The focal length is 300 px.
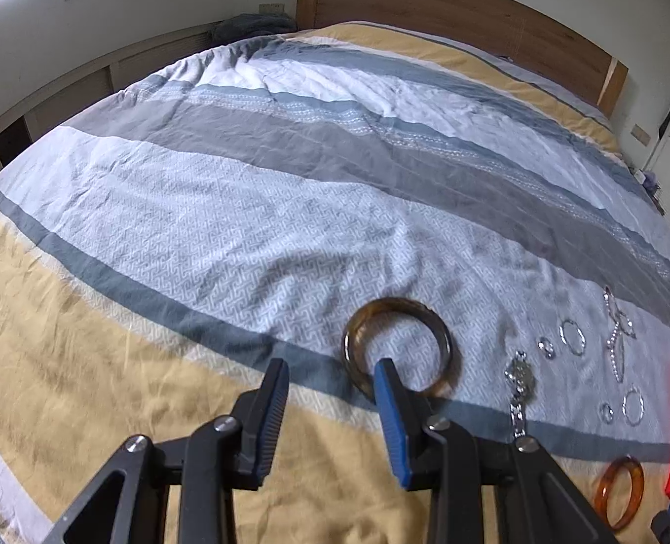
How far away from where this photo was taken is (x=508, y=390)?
0.18 m

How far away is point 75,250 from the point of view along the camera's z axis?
8.07 inches

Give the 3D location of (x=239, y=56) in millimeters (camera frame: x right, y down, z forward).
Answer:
(-289, -666, 727)

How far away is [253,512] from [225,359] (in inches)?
3.72

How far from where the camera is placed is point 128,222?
0.24 metres

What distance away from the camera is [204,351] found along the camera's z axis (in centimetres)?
17.5

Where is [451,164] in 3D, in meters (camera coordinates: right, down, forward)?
(0.155, -0.145, 0.367)

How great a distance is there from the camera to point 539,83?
3.043ft

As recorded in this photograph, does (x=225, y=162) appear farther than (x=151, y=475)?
Yes

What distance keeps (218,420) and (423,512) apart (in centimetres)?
13.2

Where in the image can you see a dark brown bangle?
(397, 344)

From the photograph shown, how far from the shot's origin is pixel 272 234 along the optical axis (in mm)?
244

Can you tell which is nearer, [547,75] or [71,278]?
[71,278]

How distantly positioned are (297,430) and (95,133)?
0.54 meters

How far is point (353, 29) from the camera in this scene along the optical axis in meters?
0.99

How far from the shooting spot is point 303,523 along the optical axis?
0.12 metres

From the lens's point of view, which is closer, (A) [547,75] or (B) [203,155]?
(B) [203,155]

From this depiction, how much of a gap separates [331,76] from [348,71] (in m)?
0.08
